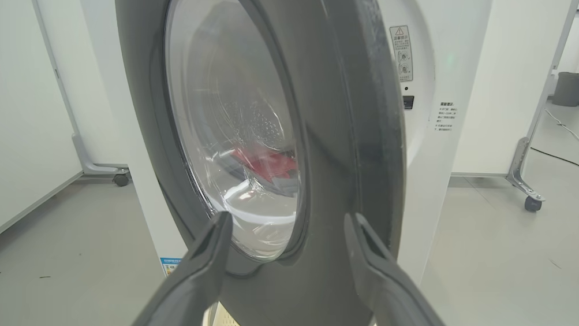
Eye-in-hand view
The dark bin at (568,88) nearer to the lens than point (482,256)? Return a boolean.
false

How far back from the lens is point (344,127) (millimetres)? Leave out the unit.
127

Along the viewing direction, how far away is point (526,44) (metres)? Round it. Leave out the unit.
0.92

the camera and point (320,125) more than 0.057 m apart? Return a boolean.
true

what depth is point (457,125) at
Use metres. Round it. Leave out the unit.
0.45

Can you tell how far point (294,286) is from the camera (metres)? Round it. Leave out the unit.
0.20

